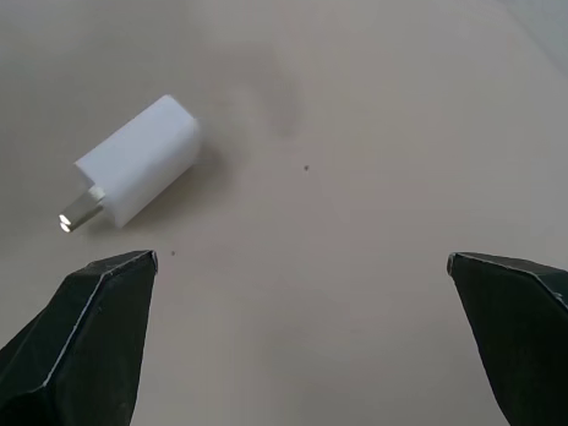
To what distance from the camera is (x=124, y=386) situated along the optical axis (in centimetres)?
7.8

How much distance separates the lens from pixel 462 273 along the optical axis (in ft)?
0.33

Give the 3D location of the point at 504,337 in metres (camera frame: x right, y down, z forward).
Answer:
(0.038, 0.021, 0.083)

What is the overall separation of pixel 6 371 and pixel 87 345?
1.0cm

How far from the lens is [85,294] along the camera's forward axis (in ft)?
0.23

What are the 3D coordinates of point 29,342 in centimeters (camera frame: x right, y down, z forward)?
(-3.4, 1.7, 6.2)

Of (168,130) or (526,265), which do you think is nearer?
(526,265)

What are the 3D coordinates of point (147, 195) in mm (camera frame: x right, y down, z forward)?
(-56, -7, 195)

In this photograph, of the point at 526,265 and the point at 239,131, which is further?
the point at 239,131

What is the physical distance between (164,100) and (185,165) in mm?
28

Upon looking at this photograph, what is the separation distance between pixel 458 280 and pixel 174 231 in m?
0.14

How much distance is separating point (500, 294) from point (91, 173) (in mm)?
149

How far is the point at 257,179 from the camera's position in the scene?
23.2cm

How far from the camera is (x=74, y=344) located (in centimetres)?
6.2

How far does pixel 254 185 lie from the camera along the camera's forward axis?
9.06 inches

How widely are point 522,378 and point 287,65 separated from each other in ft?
0.71

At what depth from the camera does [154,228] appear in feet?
0.68

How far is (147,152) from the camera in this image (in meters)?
0.19

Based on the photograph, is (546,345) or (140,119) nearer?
(546,345)

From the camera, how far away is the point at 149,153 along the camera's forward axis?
0.627 ft

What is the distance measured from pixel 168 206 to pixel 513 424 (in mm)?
163
